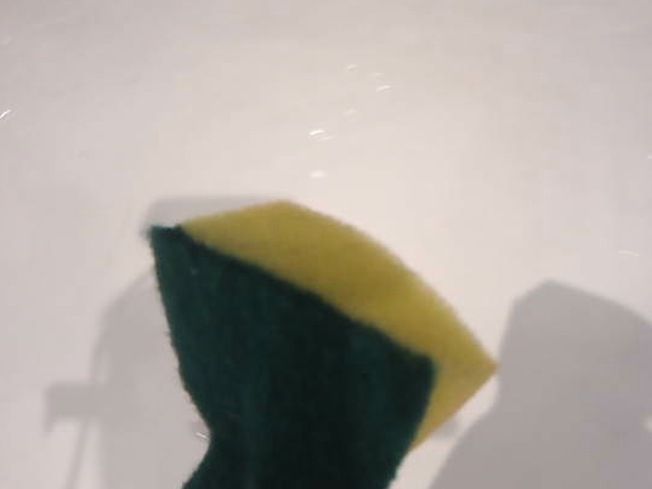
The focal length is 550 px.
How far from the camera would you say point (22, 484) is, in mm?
Depth: 272 millimeters.
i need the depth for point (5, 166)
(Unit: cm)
36 centimeters, roughly.
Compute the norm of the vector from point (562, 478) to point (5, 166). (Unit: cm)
~36 centimeters
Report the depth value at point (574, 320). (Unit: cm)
The depth is 25 centimeters.
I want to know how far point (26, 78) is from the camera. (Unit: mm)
The camera is 393 millimeters from point (26, 78).
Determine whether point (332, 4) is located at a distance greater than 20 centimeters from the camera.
yes
